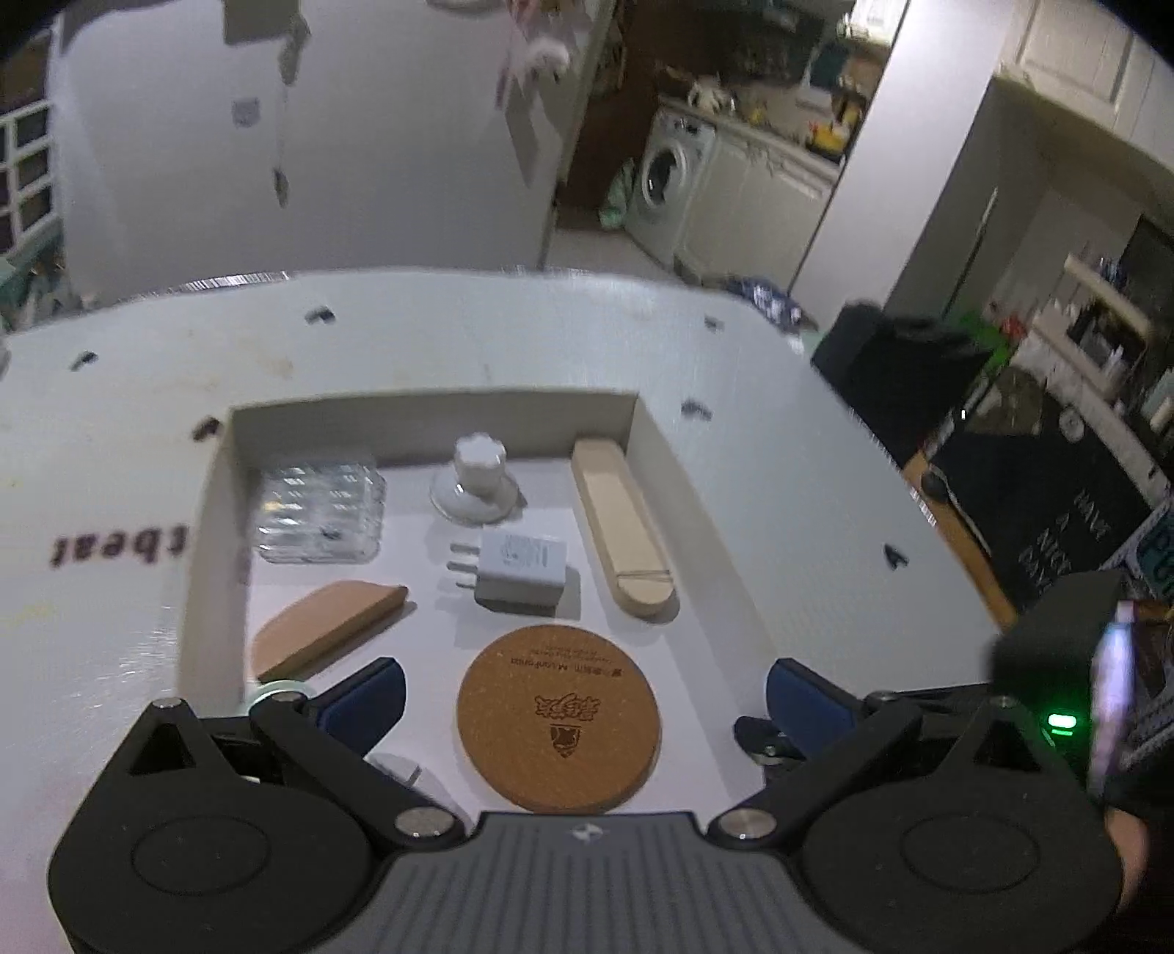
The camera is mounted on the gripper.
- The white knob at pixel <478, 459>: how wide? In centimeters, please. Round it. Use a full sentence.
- A gripper closing on the white knob at pixel <478, 459> needs an opening of about 3 centimeters.
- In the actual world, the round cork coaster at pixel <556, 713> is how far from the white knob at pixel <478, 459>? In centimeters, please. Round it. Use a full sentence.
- The distance separating the round cork coaster at pixel <556, 713> and the white knob at pixel <478, 459> is roughly 15 centimeters.
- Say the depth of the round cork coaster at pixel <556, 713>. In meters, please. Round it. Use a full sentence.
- From the viewpoint of this photo, the round cork coaster at pixel <556, 713> is 0.25 meters away.
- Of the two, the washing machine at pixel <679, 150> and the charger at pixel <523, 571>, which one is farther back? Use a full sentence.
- In terms of distance to the camera, between the washing machine at pixel <679, 150> and the charger at pixel <523, 571> the larger belongs to the washing machine.
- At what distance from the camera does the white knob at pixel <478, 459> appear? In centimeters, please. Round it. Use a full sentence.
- From the lens, the white knob at pixel <478, 459> is about 31 centimeters away.
